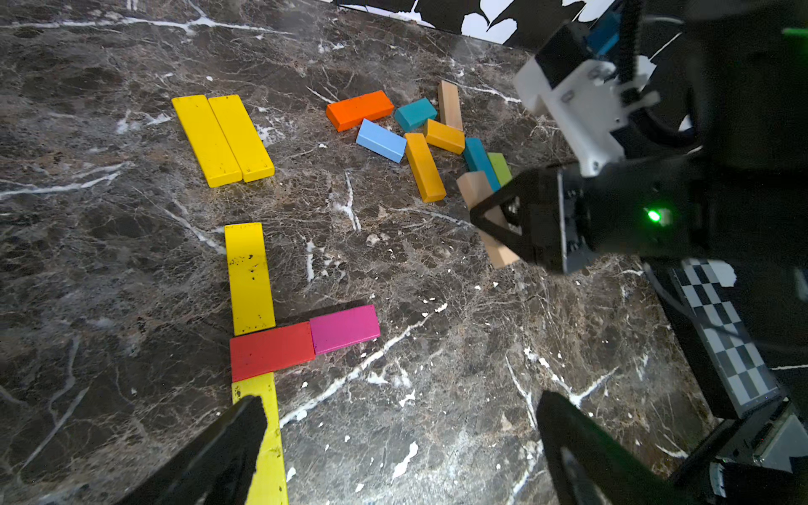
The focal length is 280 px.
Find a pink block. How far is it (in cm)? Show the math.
Pixel: (343, 328)
Endpoints: (312, 337), (377, 321)
Size in pixels = sqrt((377 - 312)^2 + (337 - 321)^2) = 67 px
Actual size: about 5.8 cm
Depth = focal length * actual size / size in pixels = 280 * 5.8 / 67 = 24.2 cm
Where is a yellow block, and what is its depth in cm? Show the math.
Pixel: (200, 125)
Endpoints: (188, 96), (227, 183)
Size in pixels = sqrt((227 - 188)^2 + (183 - 96)^2) = 95 px
Actual size: about 9.4 cm
Depth = focal length * actual size / size in pixels = 280 * 9.4 / 95 = 27.7 cm
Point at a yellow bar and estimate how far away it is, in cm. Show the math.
Pixel: (251, 293)
Endpoints: (244, 224), (255, 331)
Size in pixels = sqrt((255 - 244)^2 + (331 - 224)^2) = 108 px
Actual size: about 8.8 cm
Depth = focal length * actual size / size in pixels = 280 * 8.8 / 108 = 22.8 cm
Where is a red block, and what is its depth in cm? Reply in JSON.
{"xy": [273, 349], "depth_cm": 22.4}
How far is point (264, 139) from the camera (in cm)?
30.9
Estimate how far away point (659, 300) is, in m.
0.465
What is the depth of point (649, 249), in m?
0.162
